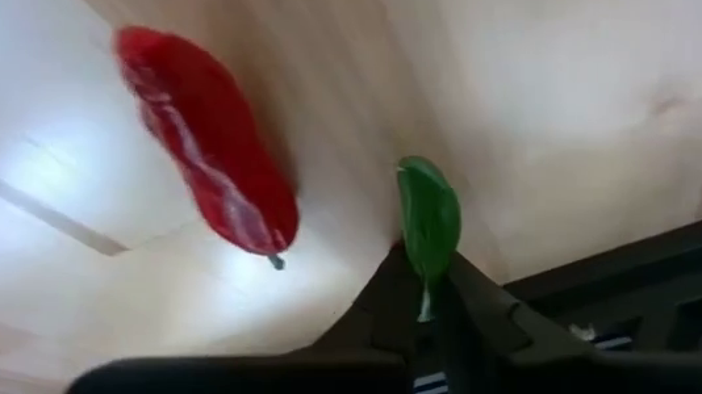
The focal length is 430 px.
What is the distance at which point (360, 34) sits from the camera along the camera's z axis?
2.33 inches

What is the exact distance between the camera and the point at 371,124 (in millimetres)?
71

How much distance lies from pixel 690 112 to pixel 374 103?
0.061 m

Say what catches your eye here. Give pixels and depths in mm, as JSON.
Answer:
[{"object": "small green chilli", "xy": [426, 223], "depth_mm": 84}, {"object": "red chilli", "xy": [207, 139], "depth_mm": 64}]

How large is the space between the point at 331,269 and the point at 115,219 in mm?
46

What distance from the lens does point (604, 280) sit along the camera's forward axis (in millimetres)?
106

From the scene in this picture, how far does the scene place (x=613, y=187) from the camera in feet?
0.295

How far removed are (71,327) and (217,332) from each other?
3.4 cm

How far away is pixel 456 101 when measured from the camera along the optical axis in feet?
0.229

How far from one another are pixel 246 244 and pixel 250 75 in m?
0.030

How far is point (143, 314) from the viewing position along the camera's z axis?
108 millimetres

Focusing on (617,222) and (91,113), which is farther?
(617,222)

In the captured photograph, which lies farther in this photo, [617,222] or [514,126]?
[617,222]

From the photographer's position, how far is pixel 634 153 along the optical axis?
8.2cm

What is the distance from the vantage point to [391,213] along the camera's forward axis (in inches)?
3.45

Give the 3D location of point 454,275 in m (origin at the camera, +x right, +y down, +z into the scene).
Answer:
(0.021, 0.016, 0.086)

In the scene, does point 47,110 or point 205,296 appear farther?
point 205,296

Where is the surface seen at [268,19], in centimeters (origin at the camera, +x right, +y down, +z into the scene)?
(-1.1, -2.4, 5.7)
